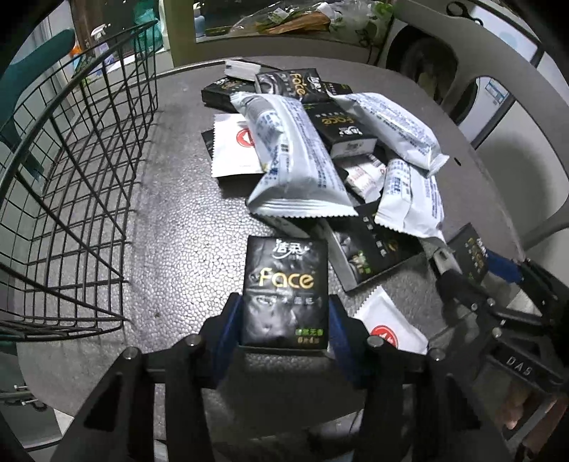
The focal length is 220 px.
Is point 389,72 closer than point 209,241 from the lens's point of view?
No

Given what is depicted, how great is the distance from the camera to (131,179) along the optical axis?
0.505 ft

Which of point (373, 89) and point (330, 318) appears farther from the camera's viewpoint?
point (373, 89)

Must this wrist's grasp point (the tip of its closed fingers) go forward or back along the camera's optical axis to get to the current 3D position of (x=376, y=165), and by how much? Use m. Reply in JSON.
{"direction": "forward", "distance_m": 0.035}

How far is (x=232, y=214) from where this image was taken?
14.9 cm

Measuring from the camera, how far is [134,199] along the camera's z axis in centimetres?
14.7

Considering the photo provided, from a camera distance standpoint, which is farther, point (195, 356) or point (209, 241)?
point (209, 241)

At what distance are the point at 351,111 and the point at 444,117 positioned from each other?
270 millimetres

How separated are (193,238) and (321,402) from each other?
0.443ft

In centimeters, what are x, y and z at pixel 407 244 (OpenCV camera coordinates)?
(8.3, 0.2, 12.9)

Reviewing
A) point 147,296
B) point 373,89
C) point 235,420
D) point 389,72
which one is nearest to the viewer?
point 235,420

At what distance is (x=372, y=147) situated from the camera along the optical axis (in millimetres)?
153

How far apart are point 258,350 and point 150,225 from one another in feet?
0.38

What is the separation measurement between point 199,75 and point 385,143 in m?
0.27

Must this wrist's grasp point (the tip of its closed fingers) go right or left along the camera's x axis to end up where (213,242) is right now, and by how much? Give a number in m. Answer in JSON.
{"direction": "left", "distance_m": 0.046}

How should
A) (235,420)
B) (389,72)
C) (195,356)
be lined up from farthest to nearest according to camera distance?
(389,72)
(235,420)
(195,356)

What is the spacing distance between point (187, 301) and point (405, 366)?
0.12 meters

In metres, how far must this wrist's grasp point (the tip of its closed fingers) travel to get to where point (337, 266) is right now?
0.04

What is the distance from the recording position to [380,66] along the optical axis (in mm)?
652

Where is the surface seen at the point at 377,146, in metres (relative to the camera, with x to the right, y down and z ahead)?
(0.092, -0.093, 0.185)

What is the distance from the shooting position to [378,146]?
18.5cm

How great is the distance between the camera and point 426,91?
1.833 feet

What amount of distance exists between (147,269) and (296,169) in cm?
11.6

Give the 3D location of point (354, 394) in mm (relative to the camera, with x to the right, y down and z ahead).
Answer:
(46, 97, 108)

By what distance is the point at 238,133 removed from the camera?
0.475 feet

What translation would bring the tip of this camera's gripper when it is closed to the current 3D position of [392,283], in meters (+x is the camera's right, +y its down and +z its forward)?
(0.078, -0.005, 0.008)

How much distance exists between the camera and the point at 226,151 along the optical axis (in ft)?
0.46
